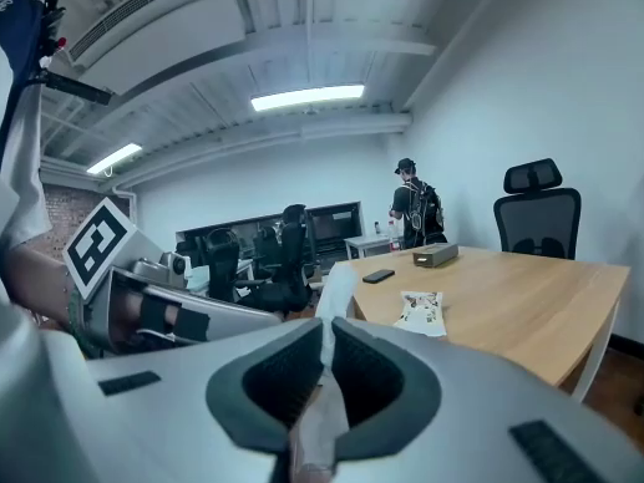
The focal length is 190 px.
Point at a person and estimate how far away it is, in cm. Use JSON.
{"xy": [414, 212], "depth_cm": 175.7}
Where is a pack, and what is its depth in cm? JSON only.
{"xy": [424, 309], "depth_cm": 38.2}
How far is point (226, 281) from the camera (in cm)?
140.0
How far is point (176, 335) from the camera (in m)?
0.094
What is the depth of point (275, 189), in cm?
312.0
